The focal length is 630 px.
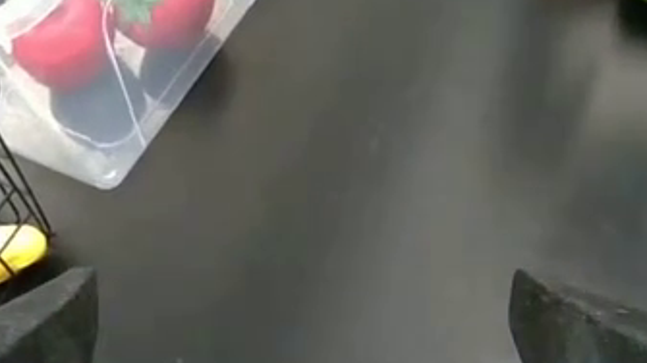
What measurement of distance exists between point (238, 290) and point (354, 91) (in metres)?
0.146

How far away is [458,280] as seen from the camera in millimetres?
317

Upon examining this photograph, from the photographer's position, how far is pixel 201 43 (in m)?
0.395

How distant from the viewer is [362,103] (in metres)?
0.386

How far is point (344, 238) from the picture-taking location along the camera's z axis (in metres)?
0.335

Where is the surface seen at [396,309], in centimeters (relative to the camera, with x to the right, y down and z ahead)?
(3.5, 6.3, 31.0)

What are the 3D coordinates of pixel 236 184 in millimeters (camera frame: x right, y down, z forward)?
(-51, 2, 360)

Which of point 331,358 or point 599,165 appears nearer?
point 331,358

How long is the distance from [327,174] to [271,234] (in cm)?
4.8

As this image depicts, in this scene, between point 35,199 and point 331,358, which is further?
point 35,199

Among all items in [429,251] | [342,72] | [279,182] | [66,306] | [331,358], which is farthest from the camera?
[342,72]

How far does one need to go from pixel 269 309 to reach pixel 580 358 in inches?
9.28

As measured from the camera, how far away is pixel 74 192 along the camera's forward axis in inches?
14.40

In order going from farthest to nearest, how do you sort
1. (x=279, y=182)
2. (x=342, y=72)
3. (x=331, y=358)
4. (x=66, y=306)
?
1. (x=342, y=72)
2. (x=279, y=182)
3. (x=331, y=358)
4. (x=66, y=306)

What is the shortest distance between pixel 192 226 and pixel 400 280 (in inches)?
4.63

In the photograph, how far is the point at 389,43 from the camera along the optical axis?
41.3 cm

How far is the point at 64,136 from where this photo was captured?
31.1 centimetres

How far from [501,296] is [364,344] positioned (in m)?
0.070

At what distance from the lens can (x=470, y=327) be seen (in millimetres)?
303

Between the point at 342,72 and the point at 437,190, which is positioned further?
the point at 342,72

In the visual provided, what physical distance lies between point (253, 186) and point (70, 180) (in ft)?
0.383

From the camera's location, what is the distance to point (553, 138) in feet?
1.184

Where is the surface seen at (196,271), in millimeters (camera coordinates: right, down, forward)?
(-69, 48, 330)
